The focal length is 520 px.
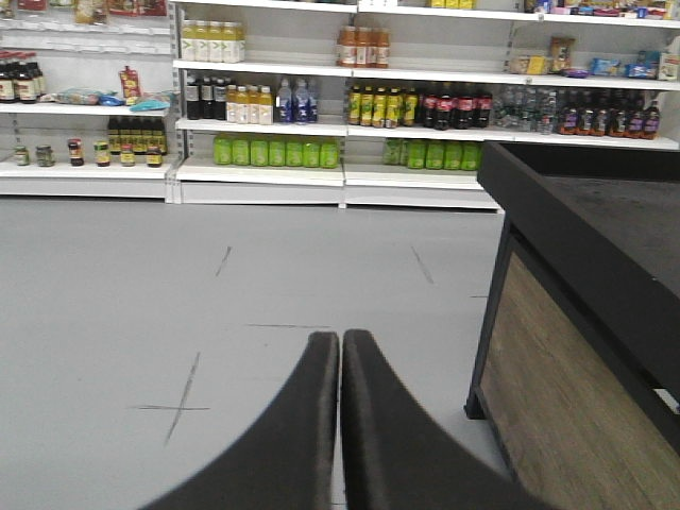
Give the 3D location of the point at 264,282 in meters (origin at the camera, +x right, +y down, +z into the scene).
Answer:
(-0.285, 0.174, 2.053)

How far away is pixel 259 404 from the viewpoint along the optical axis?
4.677ft

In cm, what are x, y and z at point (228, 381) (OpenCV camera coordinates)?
(-30.8, 41.2, 150.4)

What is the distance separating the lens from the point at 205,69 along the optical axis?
2776 mm

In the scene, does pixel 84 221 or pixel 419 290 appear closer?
pixel 419 290

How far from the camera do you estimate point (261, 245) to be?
235.5cm

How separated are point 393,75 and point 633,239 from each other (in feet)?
6.44

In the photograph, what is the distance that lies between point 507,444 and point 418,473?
4.042 feet

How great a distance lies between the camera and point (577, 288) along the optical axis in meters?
0.78

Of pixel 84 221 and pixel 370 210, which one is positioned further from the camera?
pixel 370 210

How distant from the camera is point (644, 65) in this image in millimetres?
2848

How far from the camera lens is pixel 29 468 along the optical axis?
47.04 inches

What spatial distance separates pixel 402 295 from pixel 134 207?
1.49m

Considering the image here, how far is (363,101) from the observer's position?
2759mm

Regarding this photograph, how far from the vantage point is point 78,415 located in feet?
4.44

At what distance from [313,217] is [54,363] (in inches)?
56.61

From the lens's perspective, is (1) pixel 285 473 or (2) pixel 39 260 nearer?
(1) pixel 285 473

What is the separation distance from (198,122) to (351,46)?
87.5cm

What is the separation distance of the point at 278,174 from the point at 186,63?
27.85 inches

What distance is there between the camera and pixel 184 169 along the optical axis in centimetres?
281.1

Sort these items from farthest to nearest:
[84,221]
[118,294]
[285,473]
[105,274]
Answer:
[84,221] > [105,274] > [118,294] > [285,473]

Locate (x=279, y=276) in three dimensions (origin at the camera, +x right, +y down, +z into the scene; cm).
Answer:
(-22.8, 15.6, 209.6)

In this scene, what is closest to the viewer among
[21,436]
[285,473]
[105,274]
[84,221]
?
[285,473]
